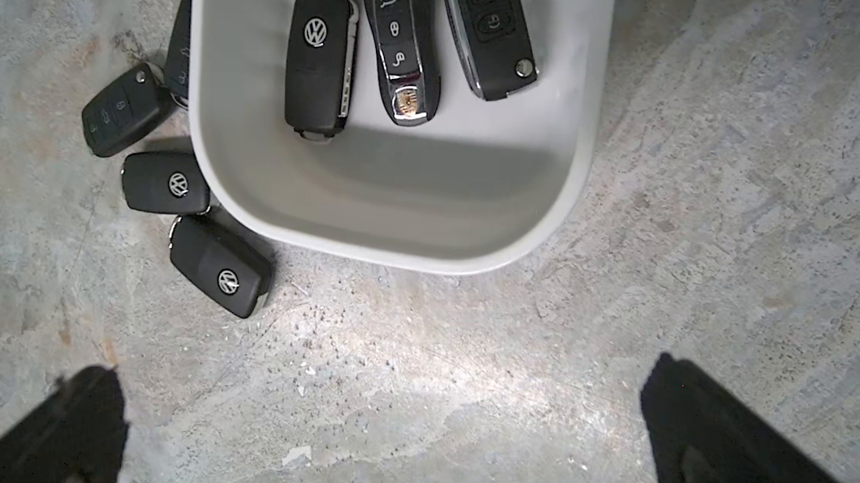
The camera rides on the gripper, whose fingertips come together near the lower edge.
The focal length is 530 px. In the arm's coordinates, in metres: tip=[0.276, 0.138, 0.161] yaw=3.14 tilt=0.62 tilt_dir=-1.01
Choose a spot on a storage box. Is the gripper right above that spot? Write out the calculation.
Storage box: pixel (397, 249)
Where the gripper would land: (502, 302)
Offset right in the image ≈ -0.032 m
Offset up in the image ≈ 0.026 m
Image right, in the arm's axes = (cos(yaw), sin(yaw)) = (cos(3.14), sin(3.14)) = (-1.000, 0.002)
Image up, in the arm's axes = (-sin(yaw), cos(yaw)) = (-0.002, -1.000)
Move = offset right × image right + offset up × image up = -0.032 × (-1.000, 0.002) + 0.026 × (-0.002, -1.000) = (0.032, -0.026) m
Target = tip + move = (0.276, 0.138) + (0.032, -0.026) = (0.308, 0.112) m
Distance to move = √(0.032² + (-0.026)²) = 0.041 m
Lined up (within 0.02 m)? 0.041 ≥ 0.02, so no
